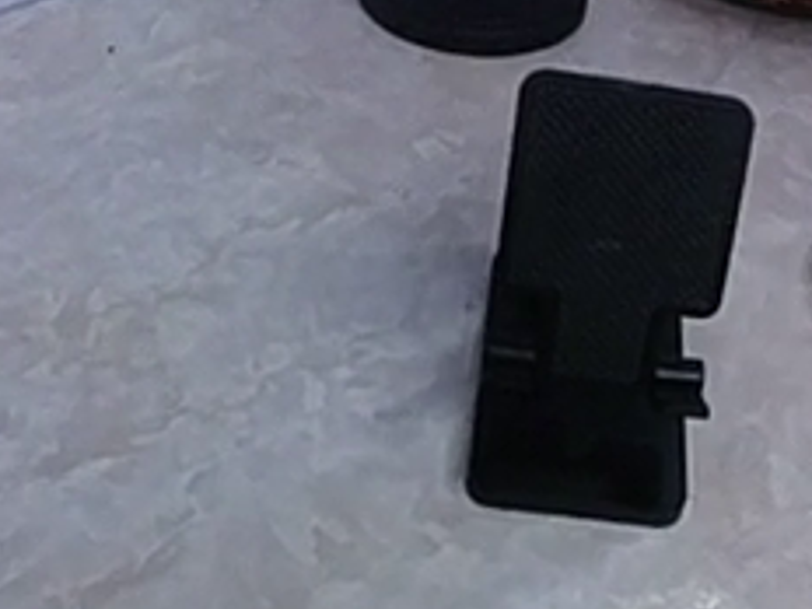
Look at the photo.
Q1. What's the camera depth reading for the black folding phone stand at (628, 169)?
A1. ~34.7 centimetres

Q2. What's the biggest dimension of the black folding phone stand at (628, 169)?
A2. ~13.5 centimetres

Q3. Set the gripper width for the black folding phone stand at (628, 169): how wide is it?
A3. ~6.6 centimetres

